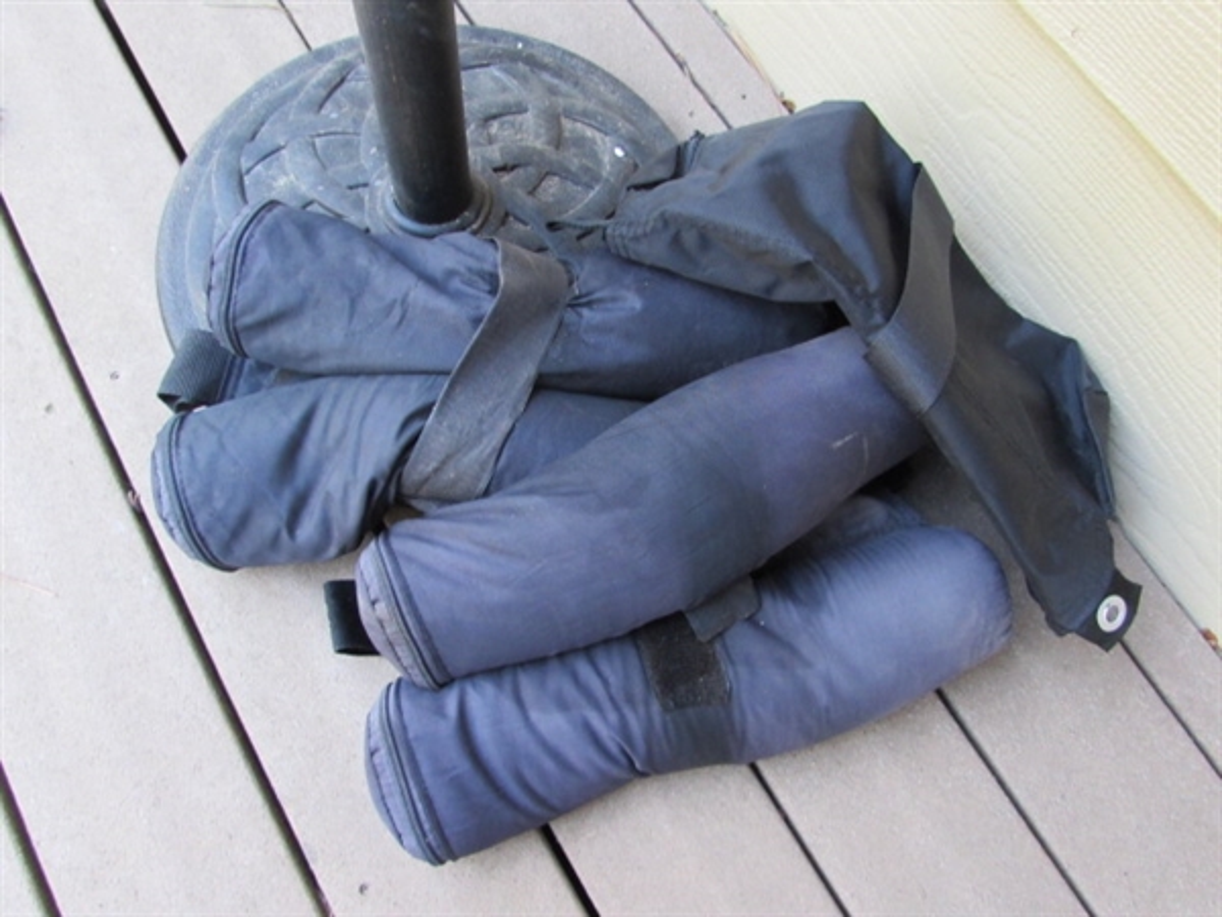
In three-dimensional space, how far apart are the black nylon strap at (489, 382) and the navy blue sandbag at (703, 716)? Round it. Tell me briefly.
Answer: Around 9in.
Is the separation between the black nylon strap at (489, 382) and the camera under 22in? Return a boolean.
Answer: false
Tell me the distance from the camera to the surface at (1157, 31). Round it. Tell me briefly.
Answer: Depth: 40in.
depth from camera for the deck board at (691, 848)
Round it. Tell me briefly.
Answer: 45in or so.
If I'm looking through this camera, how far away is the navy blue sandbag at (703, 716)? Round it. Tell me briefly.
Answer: That's 44in.
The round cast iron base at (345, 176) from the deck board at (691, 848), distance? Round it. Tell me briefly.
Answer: Around 19in.
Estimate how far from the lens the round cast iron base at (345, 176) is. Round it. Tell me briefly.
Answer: About 47in from the camera.
